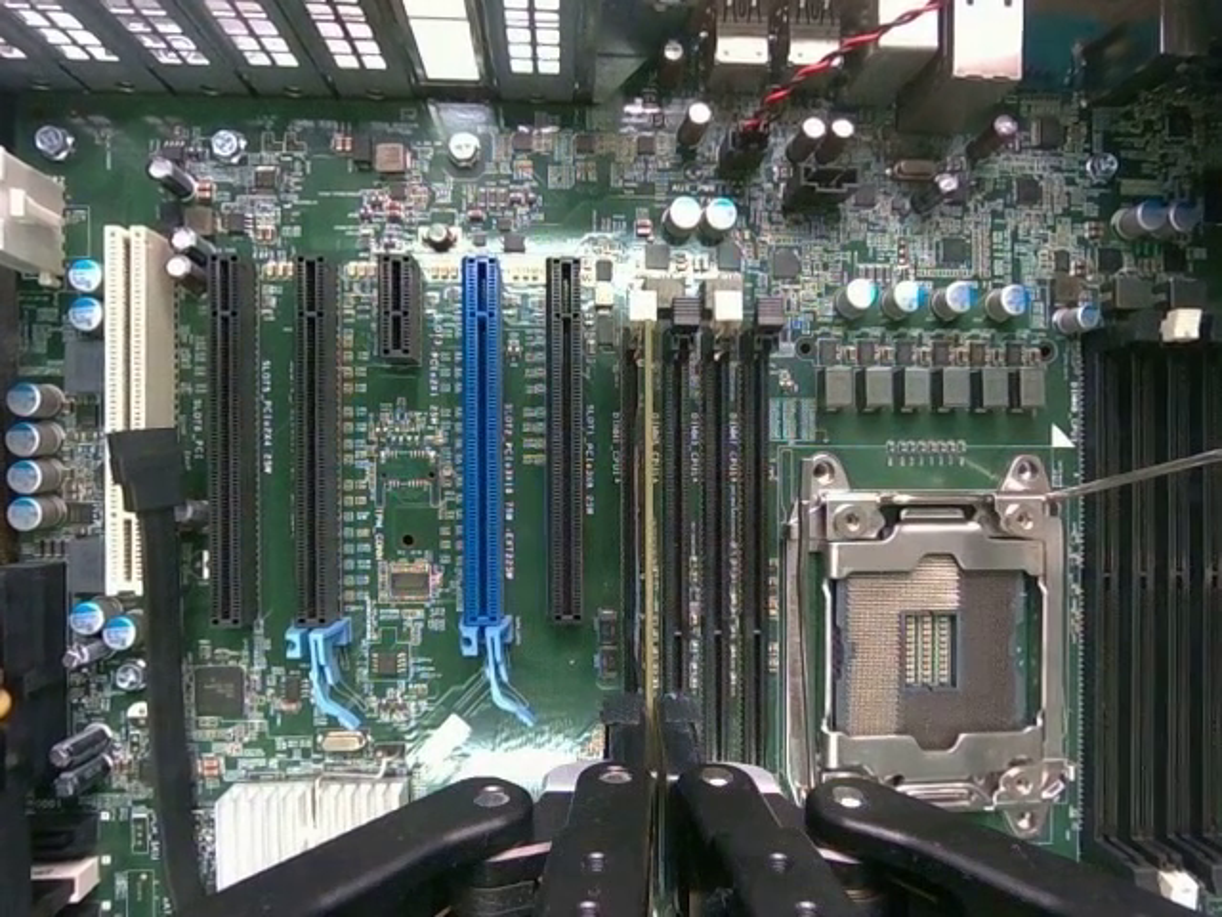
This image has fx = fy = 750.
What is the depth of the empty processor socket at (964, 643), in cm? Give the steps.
True size ~ 6.7 cm
Opposite edges: (824, 645), (1063, 643)
Apparent size = sqrt((1063 - 824)**2 + (645 - 643)**2) = 239 px
Distance from the camera = focal length * true size / apparent size = 750 * 6.7 / 239 = 21.0 cm
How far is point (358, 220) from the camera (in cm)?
19.1
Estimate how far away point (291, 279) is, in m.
0.190
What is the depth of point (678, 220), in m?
0.189
